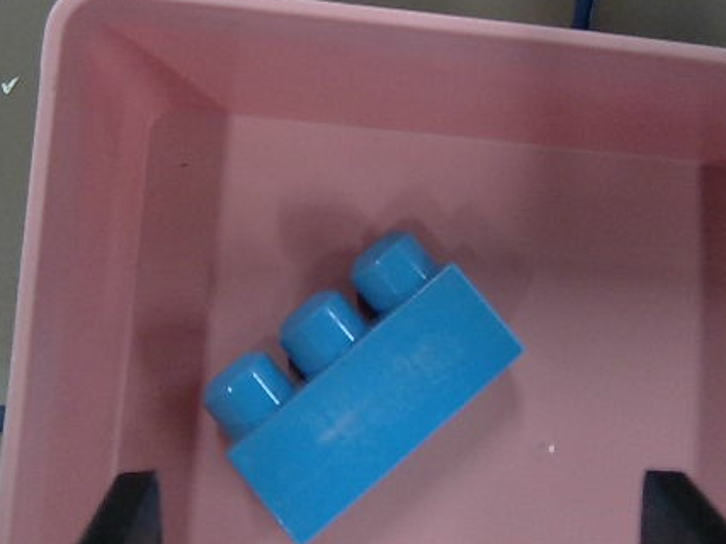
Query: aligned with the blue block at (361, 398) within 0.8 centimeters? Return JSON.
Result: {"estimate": false}
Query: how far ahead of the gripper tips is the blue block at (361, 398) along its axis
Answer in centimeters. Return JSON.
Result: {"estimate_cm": 8.9}
